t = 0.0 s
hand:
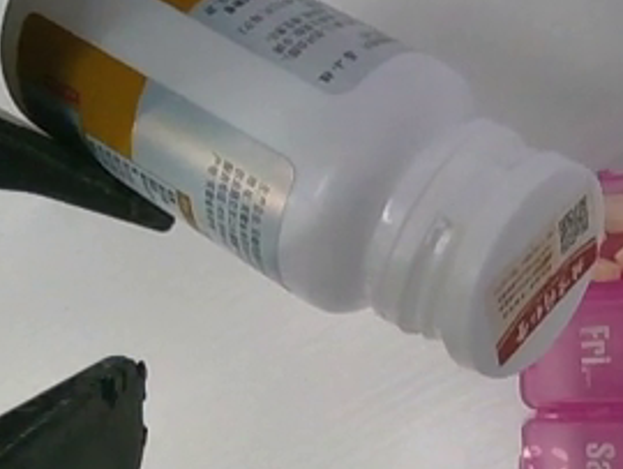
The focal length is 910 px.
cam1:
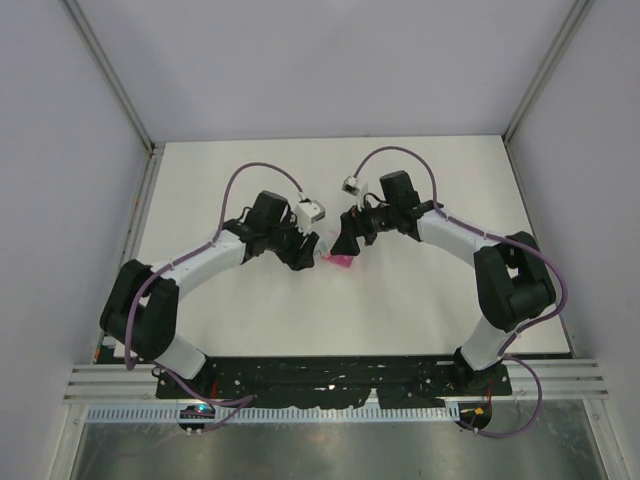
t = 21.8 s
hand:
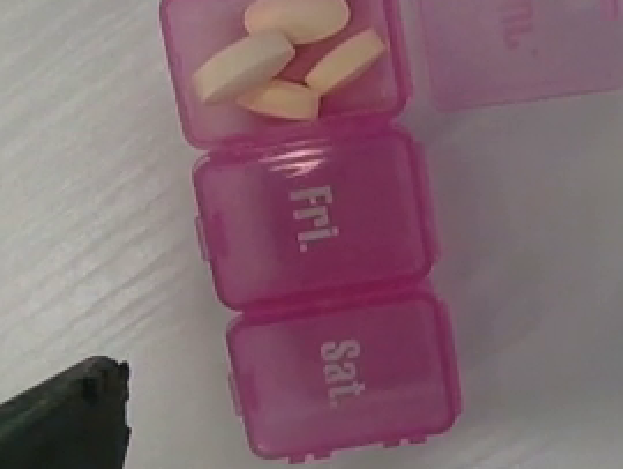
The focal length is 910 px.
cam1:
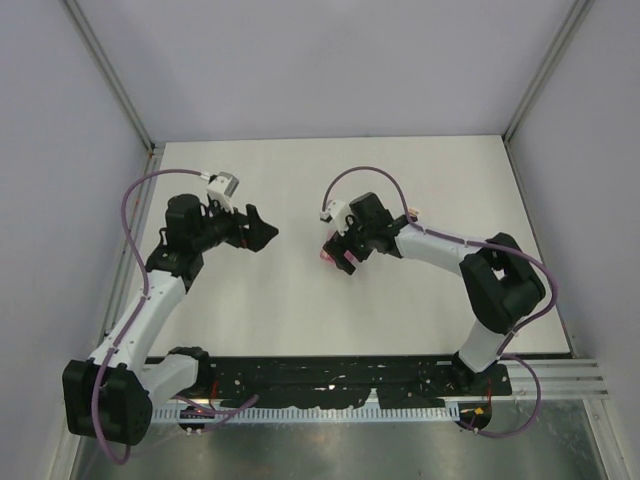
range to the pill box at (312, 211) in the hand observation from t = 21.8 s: 15.6 centimeters
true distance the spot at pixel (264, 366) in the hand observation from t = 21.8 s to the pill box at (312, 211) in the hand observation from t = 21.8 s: 2.9 centimeters
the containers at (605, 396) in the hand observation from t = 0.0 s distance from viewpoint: 20.3 centimeters
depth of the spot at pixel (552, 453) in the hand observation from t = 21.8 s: 18.2 centimeters
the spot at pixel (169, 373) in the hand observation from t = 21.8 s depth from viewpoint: 18.5 centimeters
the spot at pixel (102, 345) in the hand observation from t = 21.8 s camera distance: 18.5 centimeters
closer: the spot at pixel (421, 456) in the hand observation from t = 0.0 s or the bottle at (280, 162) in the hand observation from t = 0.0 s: the bottle at (280, 162) in the hand observation from t = 0.0 s
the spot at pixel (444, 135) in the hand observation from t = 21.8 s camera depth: 17.3 centimeters
